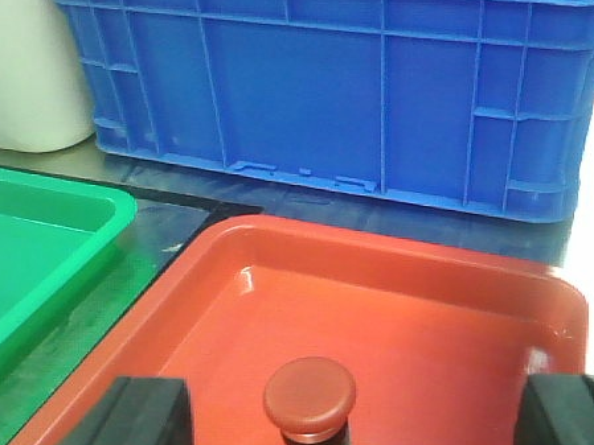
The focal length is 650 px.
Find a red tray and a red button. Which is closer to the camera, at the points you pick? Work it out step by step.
Red tray: pixel (441, 329), depth ≈ 39.7 cm
Red button: pixel (311, 394), depth ≈ 26.3 cm
Depths: 26.3 < 39.7
Closer to the camera: red button
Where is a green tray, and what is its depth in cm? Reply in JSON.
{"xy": [23, 239], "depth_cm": 48.8}
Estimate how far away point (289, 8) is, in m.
0.45
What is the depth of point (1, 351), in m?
0.37
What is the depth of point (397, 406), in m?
0.35
